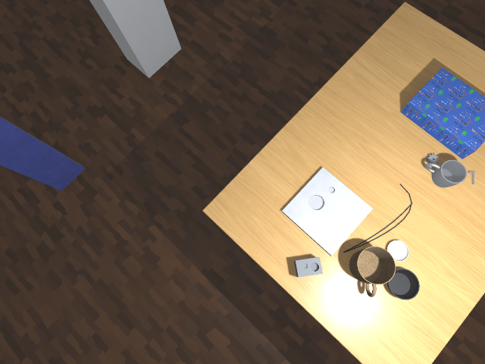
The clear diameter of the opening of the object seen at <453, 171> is 0.07 m.
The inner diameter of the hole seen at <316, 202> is 0.05 m.
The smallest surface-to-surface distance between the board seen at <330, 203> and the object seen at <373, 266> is 0.04 m.
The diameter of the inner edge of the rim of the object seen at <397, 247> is 0.06 m.
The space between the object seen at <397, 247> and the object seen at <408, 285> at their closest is 0.02 m.
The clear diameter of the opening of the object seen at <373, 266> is 0.09 m.
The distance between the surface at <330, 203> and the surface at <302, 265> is 0.21 m.
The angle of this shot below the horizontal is 74°.
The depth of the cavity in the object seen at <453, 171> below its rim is 0.06 m.
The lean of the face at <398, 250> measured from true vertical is 90°.
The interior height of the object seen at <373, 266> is 0.10 m.
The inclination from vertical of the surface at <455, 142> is 1°.
